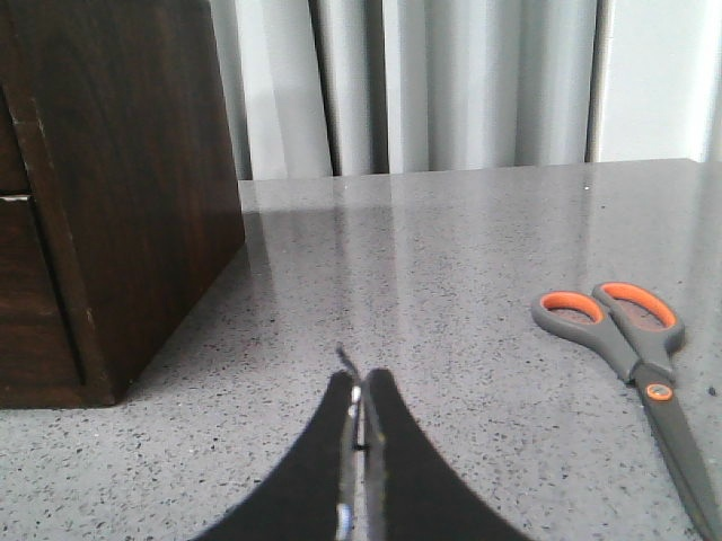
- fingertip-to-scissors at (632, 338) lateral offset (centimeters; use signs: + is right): 14
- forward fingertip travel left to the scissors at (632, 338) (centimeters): 16
